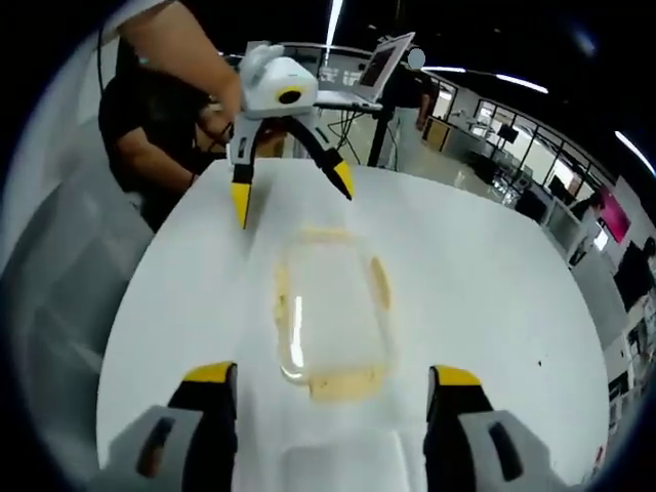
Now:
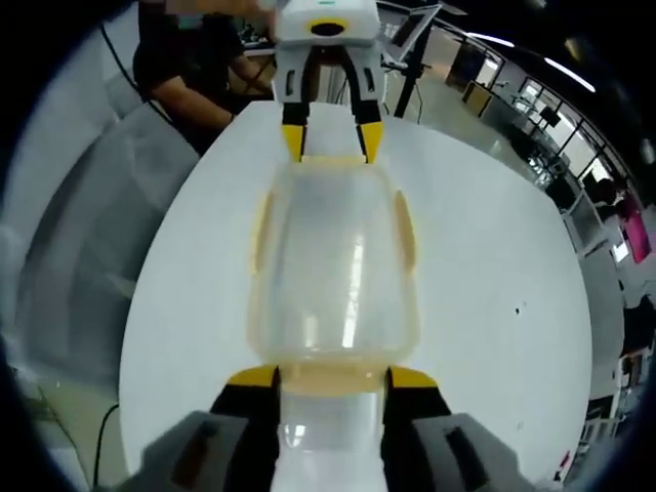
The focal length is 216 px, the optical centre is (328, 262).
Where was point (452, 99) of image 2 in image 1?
[413, 140]
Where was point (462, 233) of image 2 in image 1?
[475, 296]
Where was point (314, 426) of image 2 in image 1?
out of view
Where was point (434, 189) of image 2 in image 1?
[435, 249]
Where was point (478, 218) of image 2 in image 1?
[484, 272]
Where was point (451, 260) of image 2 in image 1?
[471, 336]
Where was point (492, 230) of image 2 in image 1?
[499, 280]
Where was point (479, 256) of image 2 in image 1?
[495, 318]
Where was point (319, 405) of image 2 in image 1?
out of view
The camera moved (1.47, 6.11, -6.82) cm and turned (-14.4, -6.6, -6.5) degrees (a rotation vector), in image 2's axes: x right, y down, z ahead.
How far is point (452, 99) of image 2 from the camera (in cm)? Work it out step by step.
Same point in image 1: (413, 140)
Lens distortion: too large to triangulate
Estimated depth ≈ 281.6 cm
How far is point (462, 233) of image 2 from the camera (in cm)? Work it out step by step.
Same point in image 1: (475, 296)
Lens distortion: too large to triangulate
Estimated depth ≈ 30.9 cm
